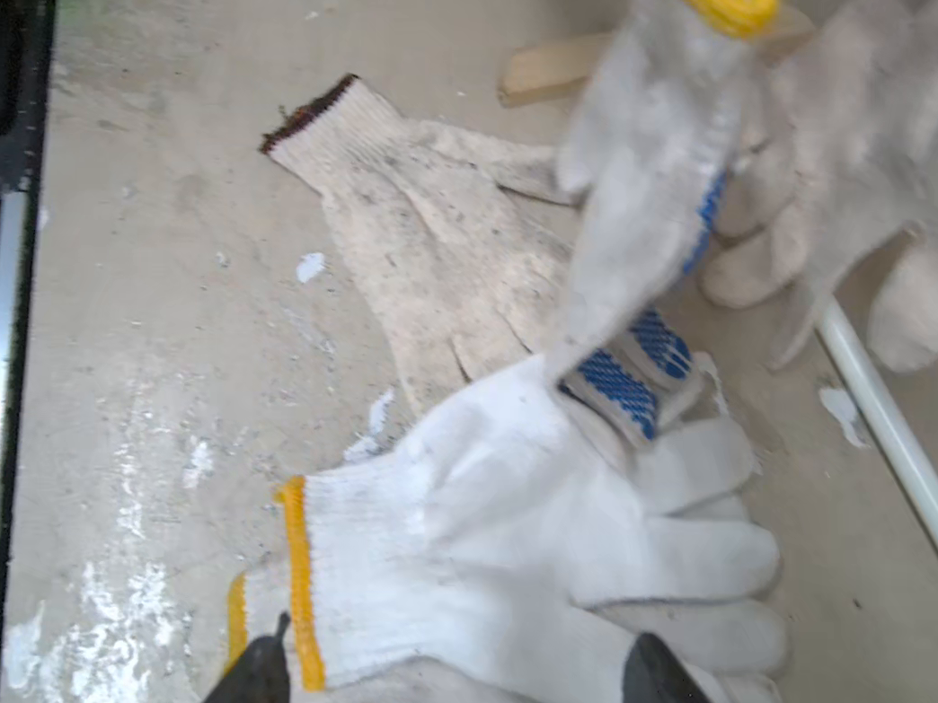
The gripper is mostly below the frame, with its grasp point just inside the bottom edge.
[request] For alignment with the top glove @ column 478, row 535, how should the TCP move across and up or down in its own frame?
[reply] Move 0.4 inches to the right and 3.4 inches down.
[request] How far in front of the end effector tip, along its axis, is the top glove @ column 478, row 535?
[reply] I'd say 4.5 inches.
